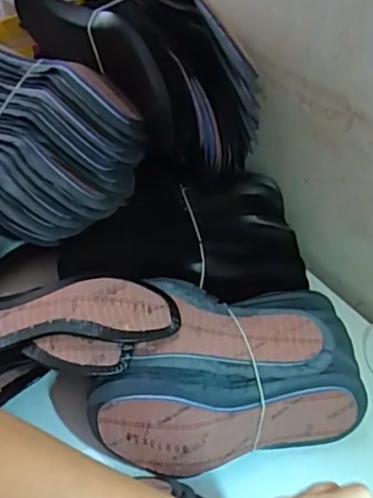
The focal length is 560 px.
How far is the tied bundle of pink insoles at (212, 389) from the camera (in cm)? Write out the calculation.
Edge pixels: (88, 394), (367, 396)
Physical size ≈ 27.6 cm
Size in pixels = √((367 − 88)² + (396 − 394)²) = 279 px
Distance from the camera = focal length × physical size / size in pixels = 560 × 27.6 / 279 = 55.4 cm
